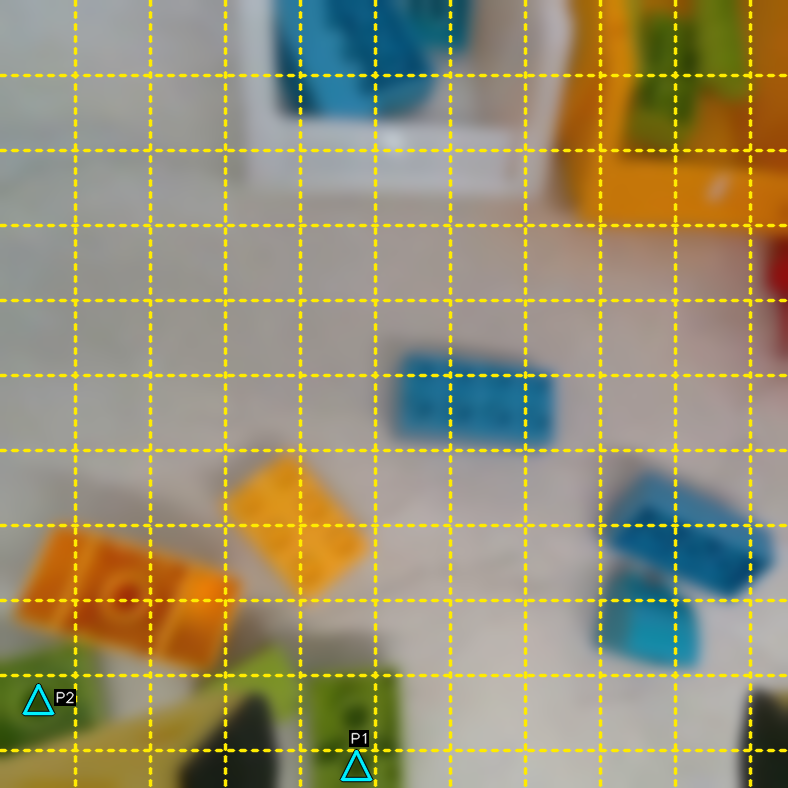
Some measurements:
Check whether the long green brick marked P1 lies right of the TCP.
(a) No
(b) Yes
a
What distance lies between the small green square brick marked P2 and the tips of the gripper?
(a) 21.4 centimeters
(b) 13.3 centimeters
a
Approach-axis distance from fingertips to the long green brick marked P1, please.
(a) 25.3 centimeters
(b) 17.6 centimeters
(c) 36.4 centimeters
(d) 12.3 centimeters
d
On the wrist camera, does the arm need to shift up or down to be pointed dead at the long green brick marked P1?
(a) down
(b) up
a
